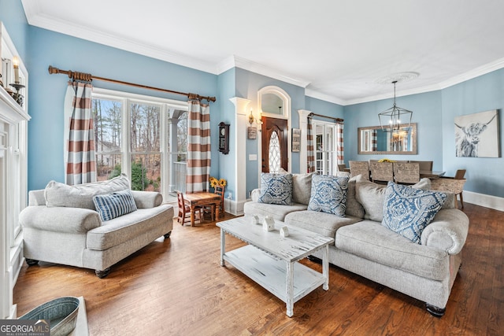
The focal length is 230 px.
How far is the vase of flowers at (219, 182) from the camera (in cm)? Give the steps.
Edge pixels: (208, 180), (227, 184)
True span ≈ 35.3 cm
Apparent span = sqrt((227 - 208)^2 + (184 - 180)^2) = 19 px
Distance from the camera = focal length * true span / apparent span = 230 * 35.3 / 19 = 427.3 cm
